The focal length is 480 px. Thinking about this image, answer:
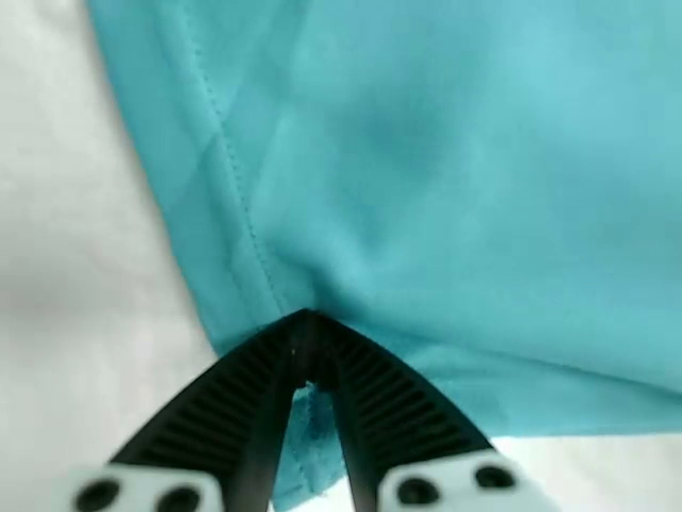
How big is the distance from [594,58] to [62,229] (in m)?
0.13

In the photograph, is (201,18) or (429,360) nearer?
(201,18)

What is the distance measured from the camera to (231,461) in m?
0.08

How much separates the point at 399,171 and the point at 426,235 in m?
0.02

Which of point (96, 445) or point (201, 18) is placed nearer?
point (201, 18)

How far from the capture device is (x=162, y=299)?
0.389ft

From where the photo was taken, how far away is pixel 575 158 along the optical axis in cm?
11.3

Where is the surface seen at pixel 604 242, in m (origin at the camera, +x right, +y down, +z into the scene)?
(0.065, -0.003, 0.119)

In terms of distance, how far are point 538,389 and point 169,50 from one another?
0.399 ft

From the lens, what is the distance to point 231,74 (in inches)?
4.12

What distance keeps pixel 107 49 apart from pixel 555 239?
0.11 metres

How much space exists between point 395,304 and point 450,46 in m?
0.06

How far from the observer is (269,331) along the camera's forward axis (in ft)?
0.38

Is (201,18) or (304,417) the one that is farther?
(304,417)

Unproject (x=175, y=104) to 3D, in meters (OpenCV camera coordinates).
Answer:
(-0.036, -0.033, 0.105)

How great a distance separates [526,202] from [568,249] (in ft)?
0.05

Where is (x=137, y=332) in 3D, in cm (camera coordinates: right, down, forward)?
(-5.1, 1.9, 12.2)

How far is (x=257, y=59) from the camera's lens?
0.10 metres

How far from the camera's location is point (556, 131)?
0.11 meters

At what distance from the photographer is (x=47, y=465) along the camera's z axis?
0.452 ft

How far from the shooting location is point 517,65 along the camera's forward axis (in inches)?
4.19
